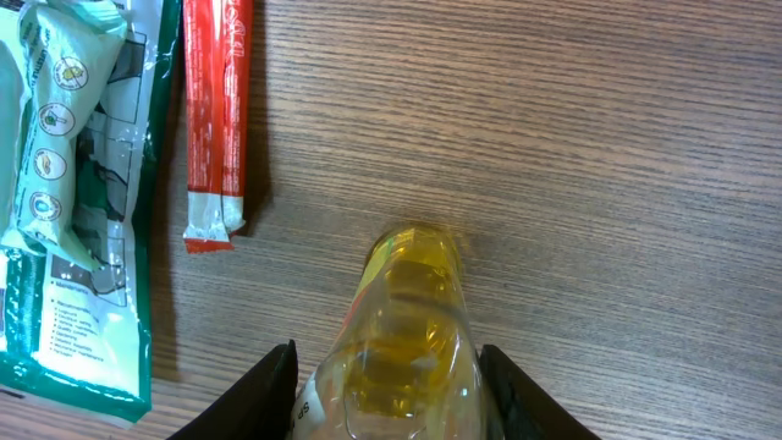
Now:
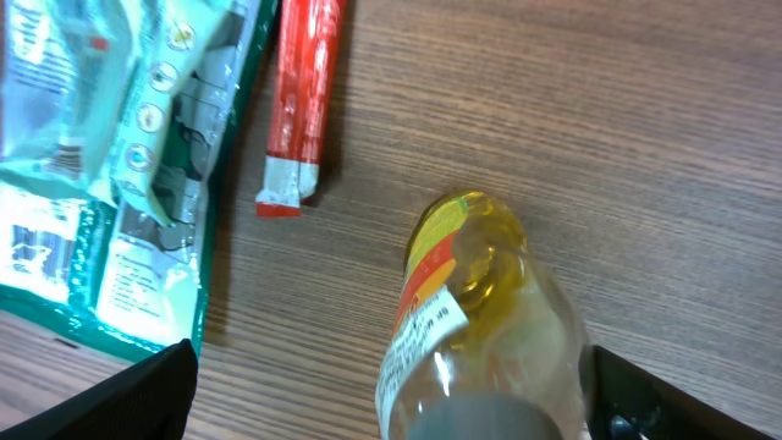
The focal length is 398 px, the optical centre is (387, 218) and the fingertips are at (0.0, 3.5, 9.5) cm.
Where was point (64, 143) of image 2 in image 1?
out of view
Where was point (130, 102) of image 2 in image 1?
[27, 147]
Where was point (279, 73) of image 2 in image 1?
[189, 102]
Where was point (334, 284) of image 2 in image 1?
[280, 313]
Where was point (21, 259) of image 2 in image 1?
out of view
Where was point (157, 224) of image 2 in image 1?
[83, 268]
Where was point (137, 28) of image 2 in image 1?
[23, 67]
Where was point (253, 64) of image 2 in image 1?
[162, 93]
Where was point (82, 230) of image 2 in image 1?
[12, 278]
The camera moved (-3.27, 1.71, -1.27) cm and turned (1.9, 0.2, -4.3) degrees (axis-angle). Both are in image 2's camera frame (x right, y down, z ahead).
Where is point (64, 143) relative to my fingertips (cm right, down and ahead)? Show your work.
Match in image 1: out of view, so can't triangulate
Depth ≈ 17.4 cm
Right of the camera ≈ -14.3 cm
Down from the camera ≈ -3.3 cm
From the fingertips = (right, down, depth) − fingertips = (-14.3, -3.3, 17.4) − (0.0, 3.5, 9.5) = (-14.3, -6.8, 7.9) cm
Between the fingers? no
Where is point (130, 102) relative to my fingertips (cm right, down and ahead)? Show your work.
Match in image 1: (27, 147)
Lens distortion: small
Corrected for the turn = (27, 147) rotated by (-1.9, -0.2, 4.3) degrees = (33, 134)
Disparity in x = 33 − 130 = -97 px
Pixels from centre = 33 − 387 = -354 px
Depth = (focal length × move right − pixels from centre × move ahead) ÷ disparity = (398 × (-3.27) − (-354) × (-1.27)) ÷ (-97) = (-1301.46 − 449.58) ÷ (-97) = -1751.04 ÷ (-97) = 18.1 cm
Right of the camera ≈ -11.9 cm
Down from the camera ≈ -5.4 cm
From the fingertips = (right, down, depth) − fingertips = (-11.9, -5.4, 18.1) − (0.0, 3.5, 9.5) = (-11.9, -8.9, 8.6) cm
Between the fingers? no
